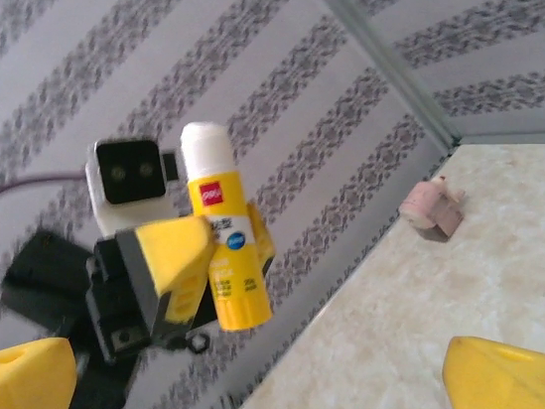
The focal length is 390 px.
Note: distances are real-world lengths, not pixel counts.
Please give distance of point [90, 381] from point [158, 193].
About 15.8 centimetres.
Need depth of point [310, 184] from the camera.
Depth: 80.5 centimetres.
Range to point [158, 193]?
About 25.4 centimetres from the camera.
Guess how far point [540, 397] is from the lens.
I'd estimate 6.6 centimetres.
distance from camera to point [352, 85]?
That's 80.2 centimetres.
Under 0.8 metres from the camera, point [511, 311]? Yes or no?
yes
